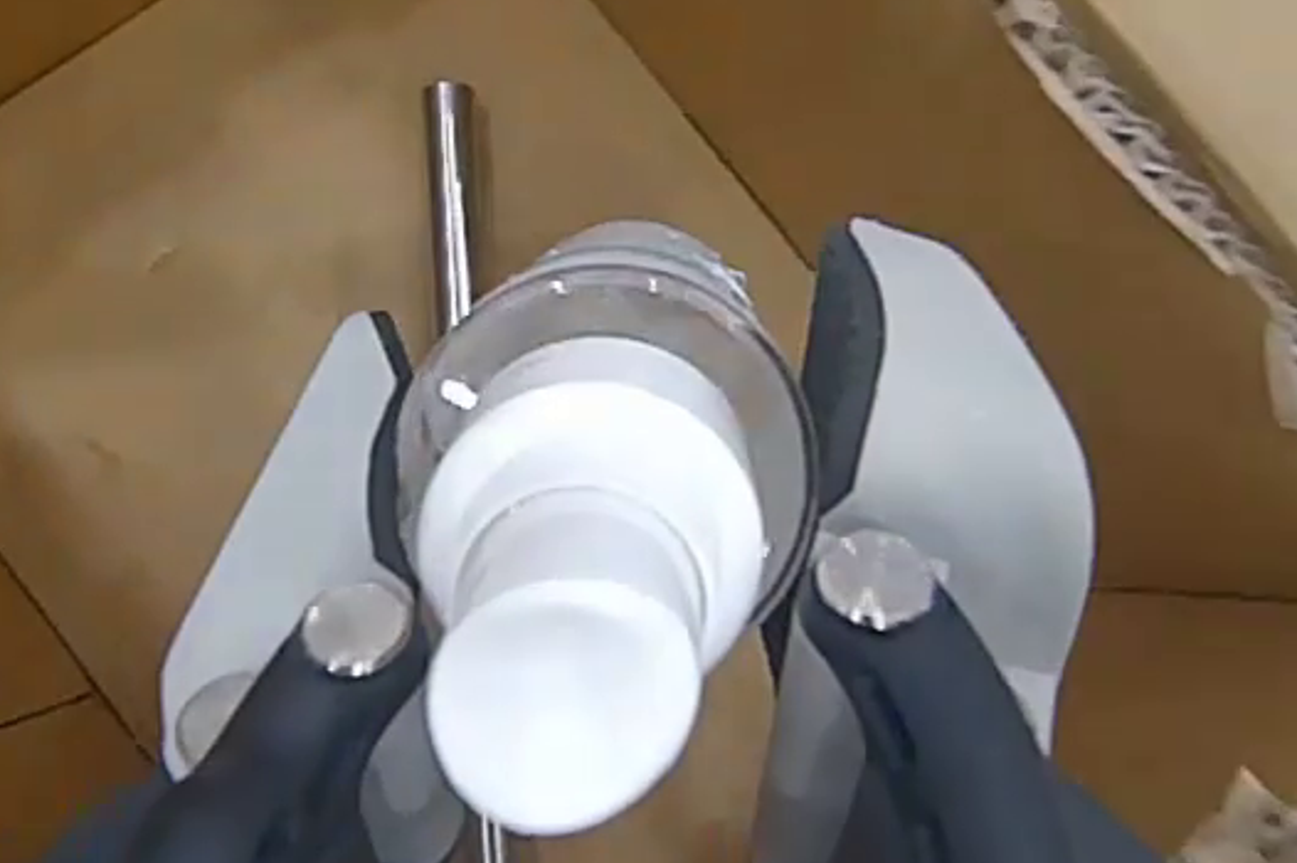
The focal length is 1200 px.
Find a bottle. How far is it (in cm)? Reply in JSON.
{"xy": [605, 457], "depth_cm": 8.4}
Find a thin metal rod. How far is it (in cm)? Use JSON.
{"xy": [452, 122], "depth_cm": 32.5}
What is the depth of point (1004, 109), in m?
0.211
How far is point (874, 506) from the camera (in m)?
0.095
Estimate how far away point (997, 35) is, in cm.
20.0
